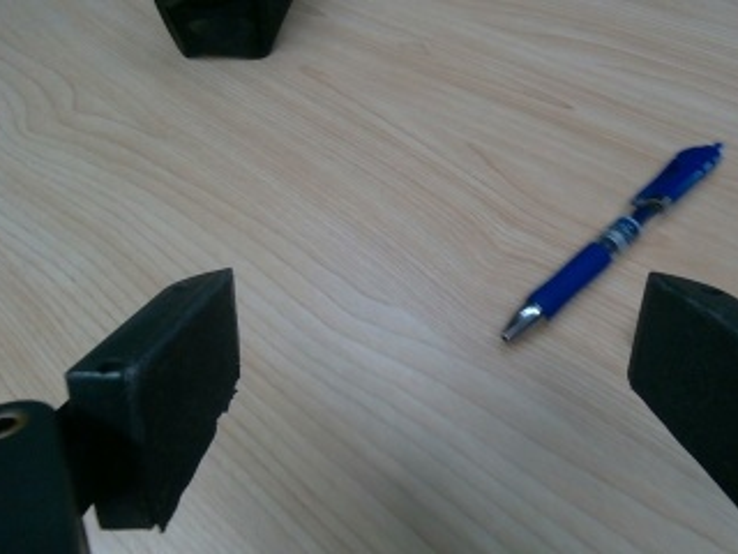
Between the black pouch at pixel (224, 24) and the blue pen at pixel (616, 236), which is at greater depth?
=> The black pouch
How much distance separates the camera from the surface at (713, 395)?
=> 7.4 centimetres
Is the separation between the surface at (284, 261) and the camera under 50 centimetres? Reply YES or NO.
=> YES
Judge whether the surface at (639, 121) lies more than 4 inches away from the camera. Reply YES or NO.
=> YES
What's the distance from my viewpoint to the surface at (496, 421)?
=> 15.9 centimetres
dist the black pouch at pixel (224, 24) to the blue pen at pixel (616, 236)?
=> 24.0 centimetres
